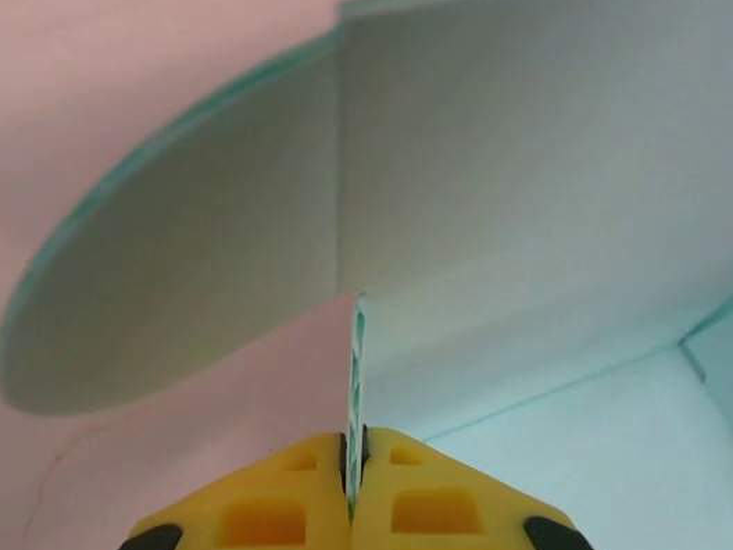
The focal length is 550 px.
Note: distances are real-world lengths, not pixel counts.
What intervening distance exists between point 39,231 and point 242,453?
0.432 ft

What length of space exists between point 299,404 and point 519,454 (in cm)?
8.4

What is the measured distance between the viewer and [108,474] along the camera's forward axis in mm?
191

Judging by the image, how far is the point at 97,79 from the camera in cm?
27.1

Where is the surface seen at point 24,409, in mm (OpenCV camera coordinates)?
(-127, 50, 197)

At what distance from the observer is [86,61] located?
27.6cm

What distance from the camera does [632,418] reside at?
0.215 metres

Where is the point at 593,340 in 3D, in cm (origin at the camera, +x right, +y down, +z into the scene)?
(7.8, 2.3, 19.0)

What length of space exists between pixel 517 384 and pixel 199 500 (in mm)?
150

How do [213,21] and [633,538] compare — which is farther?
[213,21]

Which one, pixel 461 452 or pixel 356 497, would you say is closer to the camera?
pixel 356 497

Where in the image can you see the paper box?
(567,163)

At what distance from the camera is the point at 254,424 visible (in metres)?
0.204

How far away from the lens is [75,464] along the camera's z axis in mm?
191

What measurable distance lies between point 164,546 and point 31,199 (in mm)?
227

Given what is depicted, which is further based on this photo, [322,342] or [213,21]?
[213,21]

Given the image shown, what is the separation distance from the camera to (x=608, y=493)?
0.202 meters

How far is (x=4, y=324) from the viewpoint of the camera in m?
0.210
